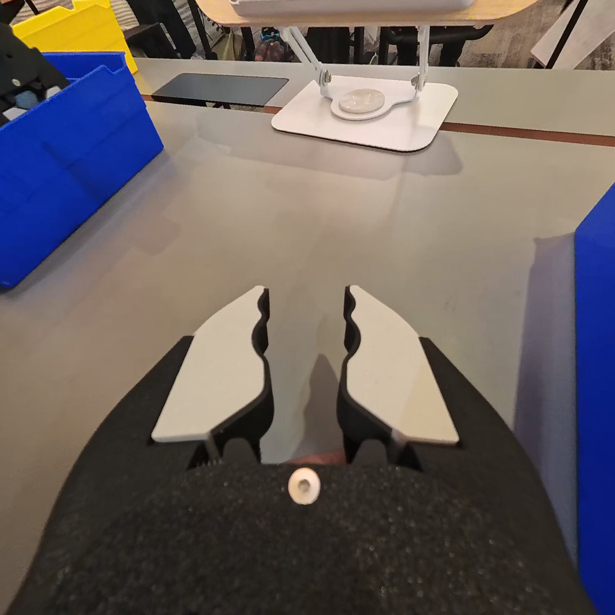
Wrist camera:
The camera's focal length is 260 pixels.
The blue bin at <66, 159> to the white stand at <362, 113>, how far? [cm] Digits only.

35.3

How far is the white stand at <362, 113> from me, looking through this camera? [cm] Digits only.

34.4

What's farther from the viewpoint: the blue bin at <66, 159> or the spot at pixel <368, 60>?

spot at pixel <368, 60>

